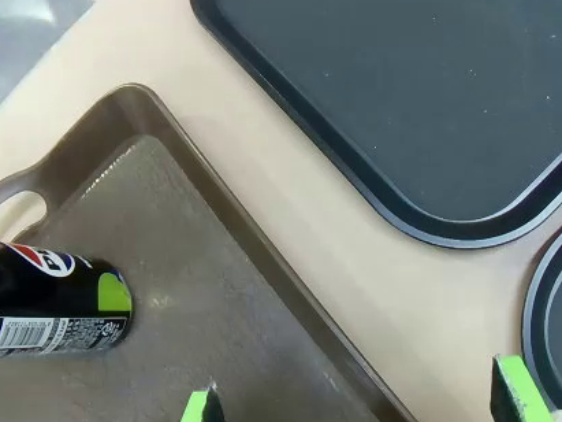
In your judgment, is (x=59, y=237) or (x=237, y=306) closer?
(x=237, y=306)

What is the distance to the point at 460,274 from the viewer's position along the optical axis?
230 mm

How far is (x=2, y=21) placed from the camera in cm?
125.7

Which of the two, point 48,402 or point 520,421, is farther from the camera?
point 48,402

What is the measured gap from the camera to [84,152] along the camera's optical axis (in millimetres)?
286

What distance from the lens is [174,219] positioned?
0.270m

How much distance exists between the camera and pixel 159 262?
268mm

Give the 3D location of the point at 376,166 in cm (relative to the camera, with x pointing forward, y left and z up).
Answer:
(24.7, -4.8, 2.3)

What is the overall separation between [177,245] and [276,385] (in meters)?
0.092

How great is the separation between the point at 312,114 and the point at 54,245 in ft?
0.582

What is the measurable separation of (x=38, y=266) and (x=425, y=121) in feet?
0.654

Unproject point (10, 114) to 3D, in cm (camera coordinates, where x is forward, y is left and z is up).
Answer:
(32.1, 19.8, 7.3)

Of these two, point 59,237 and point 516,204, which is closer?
point 516,204

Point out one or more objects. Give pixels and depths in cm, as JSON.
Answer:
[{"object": "can", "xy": [18, 306], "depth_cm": 18.0}]

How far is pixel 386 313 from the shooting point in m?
0.236

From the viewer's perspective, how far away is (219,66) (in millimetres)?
282

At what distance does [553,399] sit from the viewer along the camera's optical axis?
0.204 metres

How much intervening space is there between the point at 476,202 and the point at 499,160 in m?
0.025
